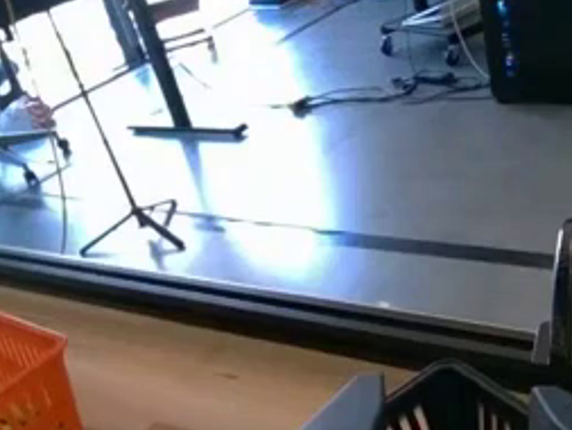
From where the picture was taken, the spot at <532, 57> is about 113 inches away.
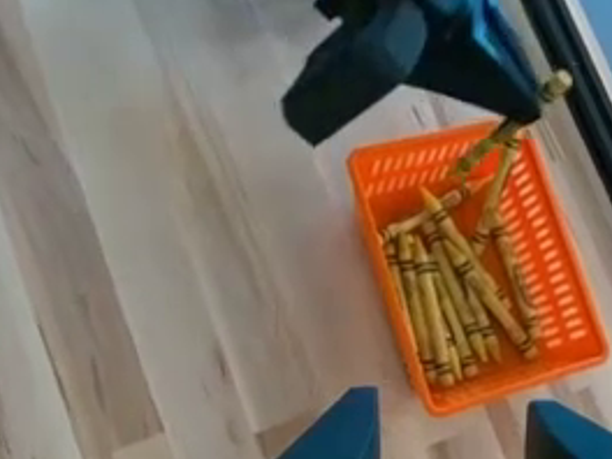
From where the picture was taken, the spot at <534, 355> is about 17 inches away.
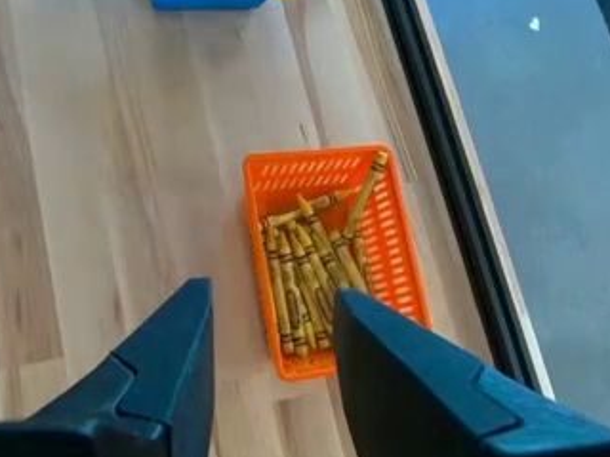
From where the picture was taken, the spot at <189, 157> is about 18 inches away.
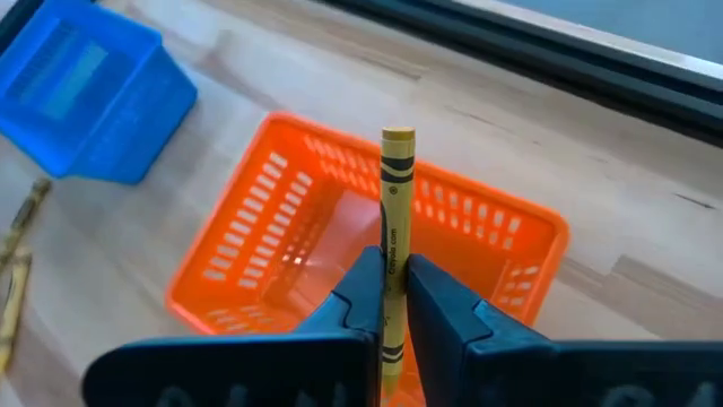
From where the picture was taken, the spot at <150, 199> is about 11 inches away.
